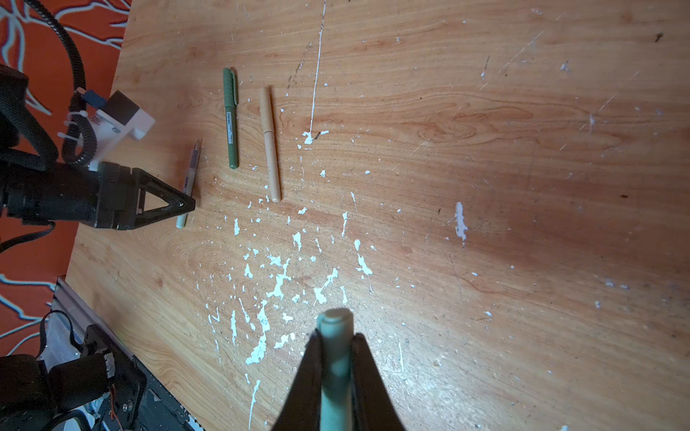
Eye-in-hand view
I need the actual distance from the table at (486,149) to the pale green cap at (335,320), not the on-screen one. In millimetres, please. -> 179 mm.
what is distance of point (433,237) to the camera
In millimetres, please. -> 203 mm.
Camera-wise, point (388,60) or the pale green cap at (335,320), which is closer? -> The pale green cap at (335,320).
